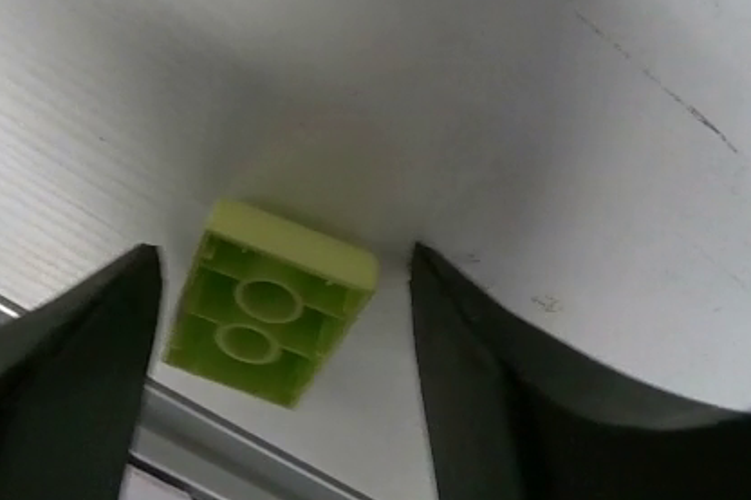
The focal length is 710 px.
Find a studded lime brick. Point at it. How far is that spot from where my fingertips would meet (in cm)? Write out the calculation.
Where the fingertips would meet: pixel (284, 263), depth: about 14.9 cm
Studded lime brick: pixel (275, 291), depth: about 13.8 cm
Forward = object depth - fingertip depth = 13.8 - 14.9 = -1.1 cm
Right of the fingertips: about -0.1 cm
Down from the fingertips: about 0.4 cm
Total distance = sqrt(forward^2 + right^2 + down^2) = sqrt((-1.1)^2 + (-0.1)^2 + 0.4^2) = 1.2 cm
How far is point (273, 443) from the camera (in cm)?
21.4
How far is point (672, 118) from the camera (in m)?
0.114
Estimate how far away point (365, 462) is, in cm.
21.1
